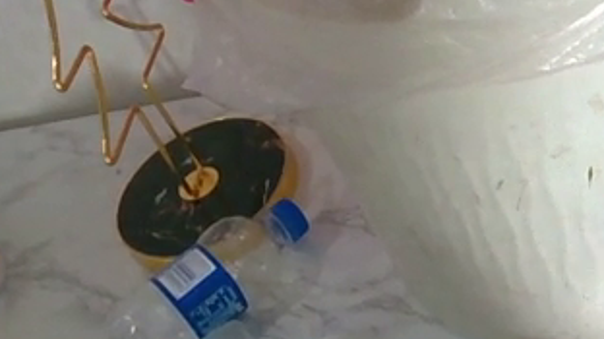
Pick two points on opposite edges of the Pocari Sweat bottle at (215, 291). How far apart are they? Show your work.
Physical span: about 5.4 cm
Edges: (193, 247), (230, 320)
Span in pixels = sqrt((230 - 193)^2 + (320 - 247)^2) = 82 px
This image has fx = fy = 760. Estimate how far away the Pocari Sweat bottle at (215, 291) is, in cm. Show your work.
Distance = focal length * physical span / span in pixels = 760 * 5.4 / 82 = 50.0 cm
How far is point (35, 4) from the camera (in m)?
0.732
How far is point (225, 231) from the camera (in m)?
0.531
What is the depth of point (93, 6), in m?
0.716
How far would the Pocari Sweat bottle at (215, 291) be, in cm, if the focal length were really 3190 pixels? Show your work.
Distance = focal length * physical span / span in pixels = 3190 * 5.4 / 82 = 210.1 cm
